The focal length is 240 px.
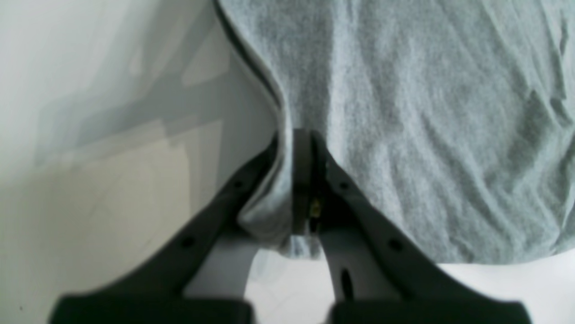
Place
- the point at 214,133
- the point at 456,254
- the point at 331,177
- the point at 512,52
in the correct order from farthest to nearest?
the point at 512,52, the point at 456,254, the point at 214,133, the point at 331,177

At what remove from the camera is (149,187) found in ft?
0.328

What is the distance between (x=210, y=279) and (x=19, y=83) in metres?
0.113

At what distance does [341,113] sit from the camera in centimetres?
12.8

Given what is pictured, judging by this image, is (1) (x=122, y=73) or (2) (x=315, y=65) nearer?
(1) (x=122, y=73)

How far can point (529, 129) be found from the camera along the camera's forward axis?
0.167 meters

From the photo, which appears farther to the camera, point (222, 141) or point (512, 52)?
point (512, 52)

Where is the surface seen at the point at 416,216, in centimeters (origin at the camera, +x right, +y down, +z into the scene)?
(6.6, 2.8, 13.0)

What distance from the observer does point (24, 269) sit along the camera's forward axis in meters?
0.087

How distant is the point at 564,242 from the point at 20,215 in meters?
0.293

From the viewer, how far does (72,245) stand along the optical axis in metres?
0.091

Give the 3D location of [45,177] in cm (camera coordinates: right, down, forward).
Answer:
(-9.5, 0.5, 9.3)

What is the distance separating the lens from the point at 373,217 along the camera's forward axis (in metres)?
0.072

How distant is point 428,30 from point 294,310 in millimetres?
180

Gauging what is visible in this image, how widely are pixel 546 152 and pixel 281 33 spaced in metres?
0.196

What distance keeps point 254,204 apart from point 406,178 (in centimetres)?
9.0

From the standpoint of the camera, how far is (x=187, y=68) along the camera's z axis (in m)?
0.112

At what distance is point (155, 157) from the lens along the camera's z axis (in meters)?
0.102

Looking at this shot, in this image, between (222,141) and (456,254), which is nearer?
(222,141)

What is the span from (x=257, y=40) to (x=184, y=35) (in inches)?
1.35

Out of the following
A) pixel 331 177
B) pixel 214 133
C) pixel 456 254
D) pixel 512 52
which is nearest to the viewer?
pixel 331 177

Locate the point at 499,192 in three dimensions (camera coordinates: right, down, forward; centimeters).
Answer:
(12.7, 1.7, 14.9)

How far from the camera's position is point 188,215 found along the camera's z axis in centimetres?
10.1
